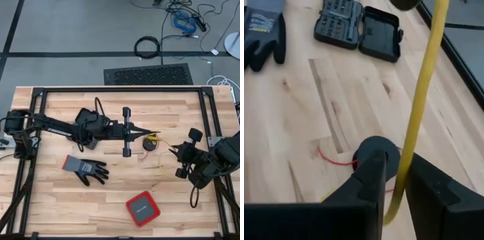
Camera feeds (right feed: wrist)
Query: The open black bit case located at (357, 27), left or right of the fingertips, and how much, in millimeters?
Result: Should be 49 mm to the left.
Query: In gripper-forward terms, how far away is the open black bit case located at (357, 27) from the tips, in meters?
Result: Still 0.420 m.
